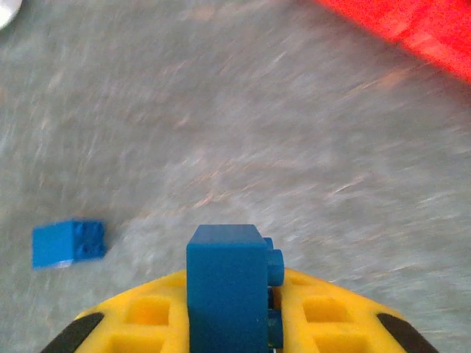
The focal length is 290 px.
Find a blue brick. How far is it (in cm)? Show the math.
Location: (228, 283)
Edges: (187, 288), (270, 288)
Span in the image = 270 - 187 = 83 px
Actual span ≈ 2.0 cm
Depth = focal length · actual span / span in the image = 290 · 2.0 / 83 = 7.0 cm
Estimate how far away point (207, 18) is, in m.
0.250
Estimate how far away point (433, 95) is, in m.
0.188
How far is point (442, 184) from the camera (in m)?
0.177
